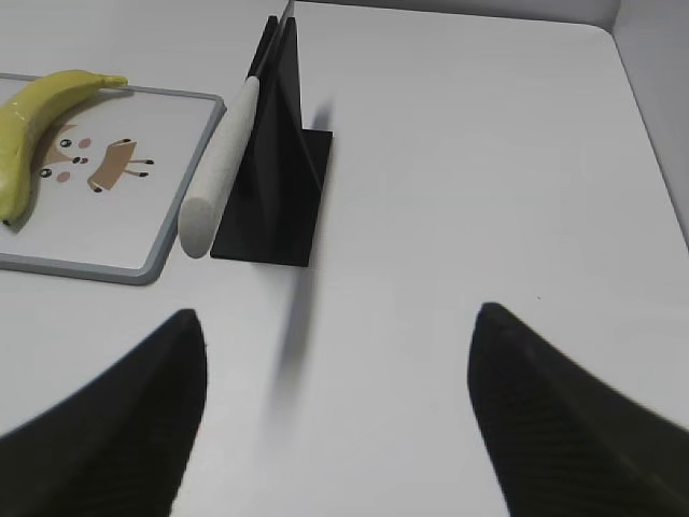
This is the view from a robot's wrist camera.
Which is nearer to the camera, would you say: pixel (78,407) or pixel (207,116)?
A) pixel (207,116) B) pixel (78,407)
B
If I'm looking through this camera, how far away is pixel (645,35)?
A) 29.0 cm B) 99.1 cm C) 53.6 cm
C
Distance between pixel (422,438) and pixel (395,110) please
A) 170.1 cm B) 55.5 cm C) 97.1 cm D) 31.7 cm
D
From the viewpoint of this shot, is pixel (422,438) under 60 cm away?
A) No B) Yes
B
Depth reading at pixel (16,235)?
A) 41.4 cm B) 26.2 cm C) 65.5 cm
A
